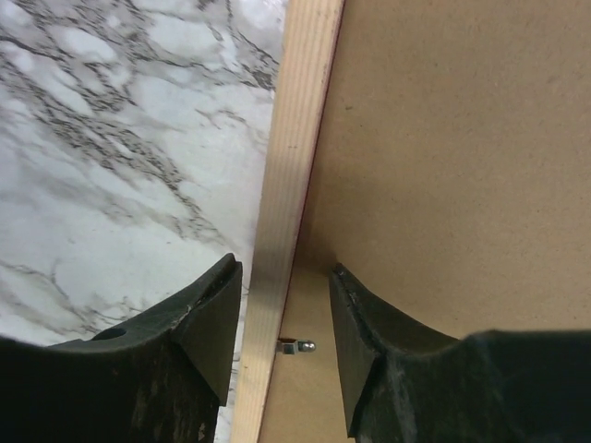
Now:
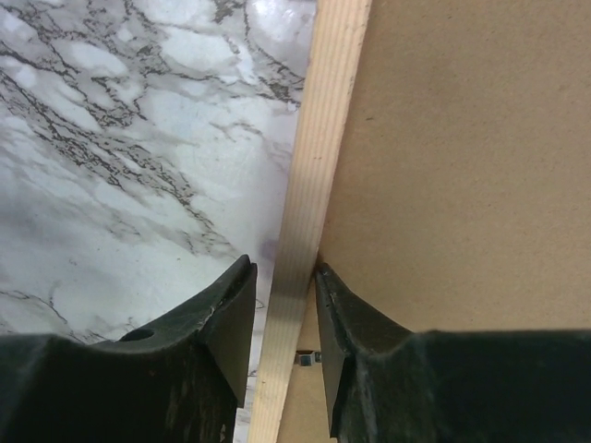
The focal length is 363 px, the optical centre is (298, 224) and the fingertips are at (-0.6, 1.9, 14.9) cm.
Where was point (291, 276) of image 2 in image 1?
[270, 263]
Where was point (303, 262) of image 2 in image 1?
[281, 250]
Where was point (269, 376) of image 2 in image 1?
[251, 361]
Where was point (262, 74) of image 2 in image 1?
[245, 61]
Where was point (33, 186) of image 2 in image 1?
[34, 167]
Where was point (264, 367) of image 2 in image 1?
[246, 353]
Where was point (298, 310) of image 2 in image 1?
[278, 297]
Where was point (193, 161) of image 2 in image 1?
[180, 146]
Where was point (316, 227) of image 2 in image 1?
[293, 216]
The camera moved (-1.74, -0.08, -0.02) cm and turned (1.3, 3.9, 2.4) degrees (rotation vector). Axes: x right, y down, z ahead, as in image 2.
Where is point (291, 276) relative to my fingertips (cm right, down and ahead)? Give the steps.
Match in image 1: (270, 263)
Lens distortion: small
Corrected for the turn = (270, 263) rotated by (-1.3, -3.9, -2.4) degrees = (247, 273)
Disparity in x = 247 - 291 = -44 px
Pixels from centre = 247 - 298 = -51 px
Depth = (focal length × move right - pixels from centre × move ahead) / disparity = (363 × (-1.74) - (-51) × (-0.02)) / (-44) = (-631.62 - 1.02) / (-44) = -632.64 / (-44) = 14.4 cm
Right of the camera = (x - centre x) × depth / focal length = (291 - 298) × 14.4 / 363 = -0.3 cm
Down from the camera = (y - centre y) × depth / focal length = (276 - 224) × 14.4 / 363 = 2.1 cm
Offset = (right, down, depth) - fingertips = (-0.3, 2.1, 14.4) - (-0.6, 1.9, 14.9) = (0.3, 0.2, -0.5) cm
Between the fingers? yes
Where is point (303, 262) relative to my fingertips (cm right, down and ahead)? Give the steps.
Match in image 1: (281, 250)
Lens distortion: small
Corrected for the turn = (281, 250) rotated by (-1.3, -3.9, -2.4) degrees = (257, 260)
Disparity in x = 257 - 303 = -46 px
Pixels from centre = 257 - 298 = -41 px
Depth = (focal length × move right - pixels from centre × move ahead) / disparity = (363 × (-1.74) - (-41) × (-0.02)) / (-46) = (-631.62 - 0.82) / (-46) = -632.44 / (-46) = 13.7 cm
Right of the camera = (x - centre x) × depth / focal length = (303 - 298) × 13.7 / 363 = 0.2 cm
Down from the camera = (y - centre y) × depth / focal length = (262 - 224) × 13.7 / 363 = 1.4 cm
Offset = (right, down, depth) - fingertips = (0.2, 1.4, 13.7) - (-0.6, 1.9, 14.9) = (0.8, -0.5, -1.2) cm
Between the fingers? maybe
